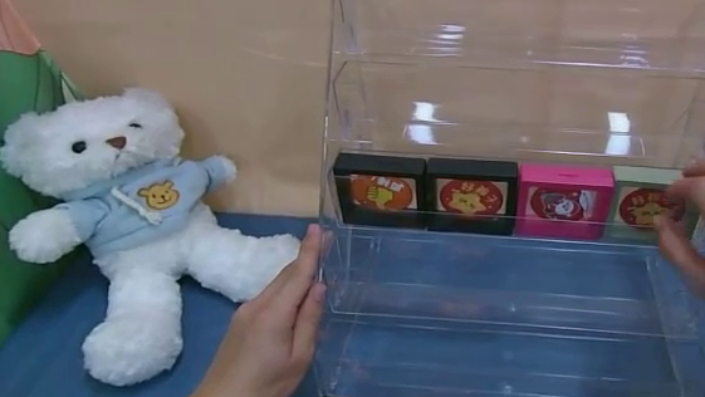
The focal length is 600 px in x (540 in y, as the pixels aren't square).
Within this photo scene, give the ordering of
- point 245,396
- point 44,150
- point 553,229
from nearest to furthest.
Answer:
point 245,396 < point 553,229 < point 44,150

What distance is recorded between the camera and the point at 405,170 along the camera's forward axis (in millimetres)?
462

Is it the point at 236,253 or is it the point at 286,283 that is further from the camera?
the point at 236,253

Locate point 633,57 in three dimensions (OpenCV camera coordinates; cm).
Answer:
(25.2, -14.1, 49.4)

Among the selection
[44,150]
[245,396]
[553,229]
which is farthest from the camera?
[44,150]

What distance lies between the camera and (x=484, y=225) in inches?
18.88

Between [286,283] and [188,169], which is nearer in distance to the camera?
[286,283]

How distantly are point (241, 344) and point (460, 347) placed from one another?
0.210 m

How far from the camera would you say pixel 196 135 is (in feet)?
2.382

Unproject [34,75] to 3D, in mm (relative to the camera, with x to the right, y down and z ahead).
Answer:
(-308, -138, 651)

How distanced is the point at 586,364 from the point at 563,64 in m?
0.303

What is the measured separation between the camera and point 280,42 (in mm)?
591

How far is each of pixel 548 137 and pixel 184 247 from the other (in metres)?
0.382

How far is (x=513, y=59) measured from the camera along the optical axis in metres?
0.526

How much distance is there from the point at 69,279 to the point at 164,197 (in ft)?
0.516

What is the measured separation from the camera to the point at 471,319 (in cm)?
57.9

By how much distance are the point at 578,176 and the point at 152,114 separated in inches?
17.05

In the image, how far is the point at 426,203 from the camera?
18.30 inches

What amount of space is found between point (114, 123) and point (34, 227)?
11.9 centimetres

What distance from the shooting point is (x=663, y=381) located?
500mm

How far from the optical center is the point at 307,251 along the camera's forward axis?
1.520 ft

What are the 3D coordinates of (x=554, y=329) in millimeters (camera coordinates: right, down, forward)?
(194, 140, 562)
